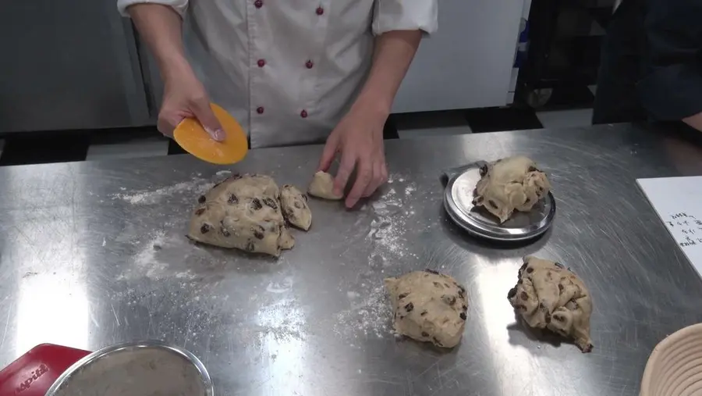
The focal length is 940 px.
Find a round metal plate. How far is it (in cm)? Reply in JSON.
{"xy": [487, 219], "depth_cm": 162.2}
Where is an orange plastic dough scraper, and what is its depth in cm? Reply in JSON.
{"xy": [209, 145], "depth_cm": 159.9}
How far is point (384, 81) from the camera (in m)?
1.77
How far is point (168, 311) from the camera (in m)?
1.50
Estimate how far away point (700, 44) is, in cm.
173.4
